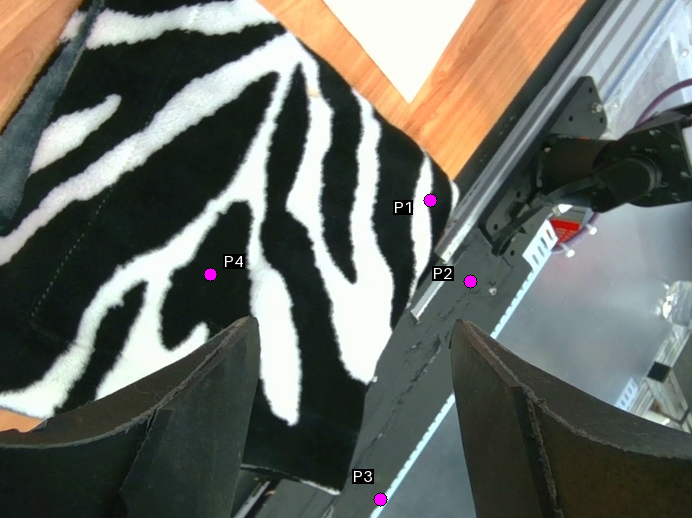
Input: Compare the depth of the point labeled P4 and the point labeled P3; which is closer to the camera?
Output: The point labeled P4
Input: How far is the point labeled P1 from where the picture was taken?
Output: Around 0.356 m
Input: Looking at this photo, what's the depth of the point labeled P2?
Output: Around 0.464 m
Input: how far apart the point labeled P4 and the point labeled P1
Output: Around 0.168 m
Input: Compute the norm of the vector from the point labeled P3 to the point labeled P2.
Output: Around 0.222 m
